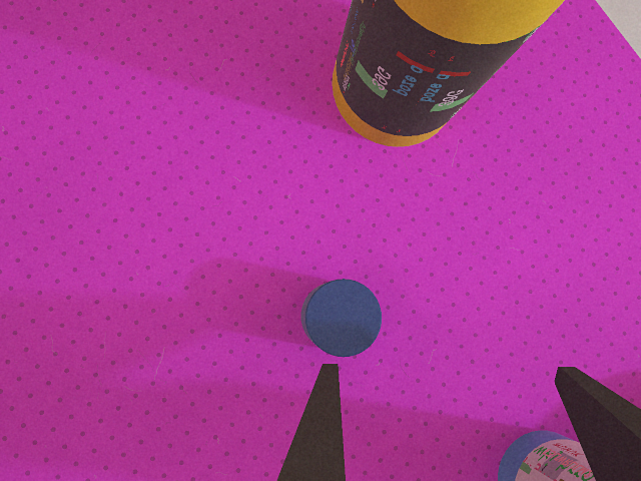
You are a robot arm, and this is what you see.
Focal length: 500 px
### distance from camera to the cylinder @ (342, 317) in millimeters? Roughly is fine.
188

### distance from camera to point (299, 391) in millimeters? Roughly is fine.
211

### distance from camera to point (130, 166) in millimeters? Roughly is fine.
216

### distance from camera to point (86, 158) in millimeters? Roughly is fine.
215

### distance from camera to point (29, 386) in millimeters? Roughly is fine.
201

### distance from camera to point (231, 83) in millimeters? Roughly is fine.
226

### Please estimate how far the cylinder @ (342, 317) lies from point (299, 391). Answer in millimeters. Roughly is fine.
45

